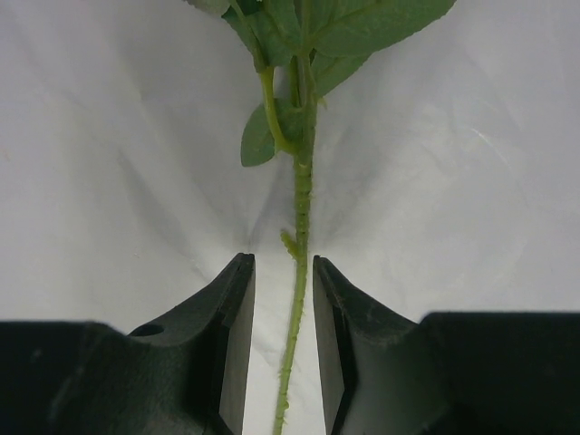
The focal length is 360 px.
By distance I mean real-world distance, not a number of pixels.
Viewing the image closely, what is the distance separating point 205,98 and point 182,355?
0.328 feet

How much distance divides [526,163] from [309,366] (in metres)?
0.150

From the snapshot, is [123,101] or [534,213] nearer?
[123,101]

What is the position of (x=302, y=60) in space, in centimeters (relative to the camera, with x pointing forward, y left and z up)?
(10.4, -0.3, 4.7)

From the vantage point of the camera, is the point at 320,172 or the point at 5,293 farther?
the point at 5,293

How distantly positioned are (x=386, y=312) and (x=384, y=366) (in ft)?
0.132

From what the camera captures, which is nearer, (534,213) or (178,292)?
(534,213)

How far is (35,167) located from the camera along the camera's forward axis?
139mm

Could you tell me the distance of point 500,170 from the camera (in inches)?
5.45

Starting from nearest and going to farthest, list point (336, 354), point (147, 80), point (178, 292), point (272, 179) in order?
point (336, 354) → point (147, 80) → point (272, 179) → point (178, 292)

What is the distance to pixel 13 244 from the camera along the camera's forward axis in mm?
160

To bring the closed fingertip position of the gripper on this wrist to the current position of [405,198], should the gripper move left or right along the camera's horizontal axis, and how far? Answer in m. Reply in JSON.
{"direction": "right", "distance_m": 0.050}

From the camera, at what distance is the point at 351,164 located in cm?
13.8

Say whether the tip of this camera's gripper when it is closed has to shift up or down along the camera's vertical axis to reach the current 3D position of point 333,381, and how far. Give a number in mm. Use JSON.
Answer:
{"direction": "down", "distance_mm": 20}

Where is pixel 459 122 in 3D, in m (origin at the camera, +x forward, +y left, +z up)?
(0.129, -0.062, 0.035)

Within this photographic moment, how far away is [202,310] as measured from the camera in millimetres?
88

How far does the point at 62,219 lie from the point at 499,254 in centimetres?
19.4

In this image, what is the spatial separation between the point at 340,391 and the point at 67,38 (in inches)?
5.21

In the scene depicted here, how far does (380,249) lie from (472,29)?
9.0cm

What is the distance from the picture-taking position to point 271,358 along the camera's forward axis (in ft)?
0.658

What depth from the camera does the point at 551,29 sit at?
112 millimetres

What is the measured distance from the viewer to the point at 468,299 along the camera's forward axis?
175mm

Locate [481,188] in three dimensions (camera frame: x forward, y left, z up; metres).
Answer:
(0.143, -0.077, 0.012)

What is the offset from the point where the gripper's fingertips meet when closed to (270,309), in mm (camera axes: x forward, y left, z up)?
(31, 7, -27)

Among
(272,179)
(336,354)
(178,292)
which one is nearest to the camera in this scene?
(336,354)

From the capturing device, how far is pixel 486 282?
6.65 inches

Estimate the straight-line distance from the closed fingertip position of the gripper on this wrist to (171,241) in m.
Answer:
0.051
